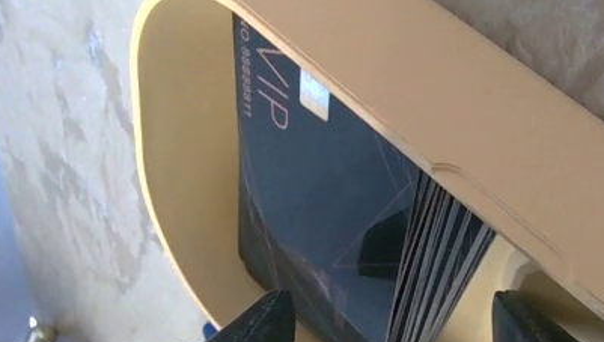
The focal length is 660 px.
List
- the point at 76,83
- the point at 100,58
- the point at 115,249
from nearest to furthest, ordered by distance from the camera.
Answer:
the point at 100,58, the point at 76,83, the point at 115,249

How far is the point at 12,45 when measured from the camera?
0.367 m

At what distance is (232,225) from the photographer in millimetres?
192

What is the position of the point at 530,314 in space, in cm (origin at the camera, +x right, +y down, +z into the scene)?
(4.4, 2.7, 11.8)

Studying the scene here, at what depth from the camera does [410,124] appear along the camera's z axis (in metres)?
0.100

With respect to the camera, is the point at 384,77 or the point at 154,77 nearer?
the point at 384,77

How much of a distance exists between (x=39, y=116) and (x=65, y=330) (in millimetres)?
291

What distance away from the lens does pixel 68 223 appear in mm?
435

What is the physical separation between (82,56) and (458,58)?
0.221 m

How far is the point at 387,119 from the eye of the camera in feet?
0.327

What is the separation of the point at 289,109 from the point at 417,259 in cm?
4.1

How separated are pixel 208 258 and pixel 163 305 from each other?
18.3cm

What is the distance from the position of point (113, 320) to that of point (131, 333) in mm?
27

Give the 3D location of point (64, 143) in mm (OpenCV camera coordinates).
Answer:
(-124, -13, 371)

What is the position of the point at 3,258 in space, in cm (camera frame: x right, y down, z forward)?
(-27.2, 8.3, 64.3)

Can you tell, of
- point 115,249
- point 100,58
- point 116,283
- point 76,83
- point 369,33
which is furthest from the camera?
point 116,283

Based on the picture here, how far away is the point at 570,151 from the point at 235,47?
0.075 meters

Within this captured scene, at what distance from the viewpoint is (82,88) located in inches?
12.37

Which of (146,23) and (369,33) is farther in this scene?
(146,23)

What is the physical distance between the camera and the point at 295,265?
0.166m

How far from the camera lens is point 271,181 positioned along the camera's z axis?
0.158 metres

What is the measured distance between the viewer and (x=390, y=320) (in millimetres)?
145

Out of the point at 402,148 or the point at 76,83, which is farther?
the point at 76,83
